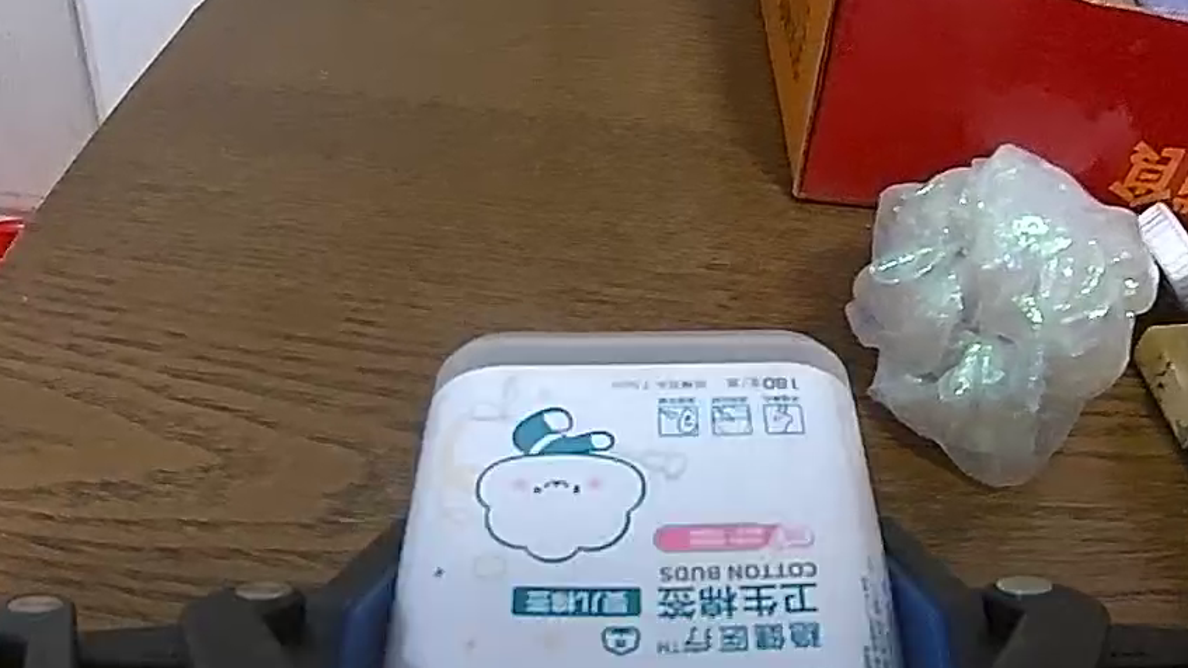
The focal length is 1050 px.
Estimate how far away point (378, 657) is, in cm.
11.2
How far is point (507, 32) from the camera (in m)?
0.33
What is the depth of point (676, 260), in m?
0.26
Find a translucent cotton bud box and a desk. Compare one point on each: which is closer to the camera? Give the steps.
Translucent cotton bud box: pixel (643, 549), depth ≈ 12.0 cm
Desk: pixel (404, 129), depth ≈ 28.7 cm
Depths: 12.0 < 28.7
Answer: translucent cotton bud box
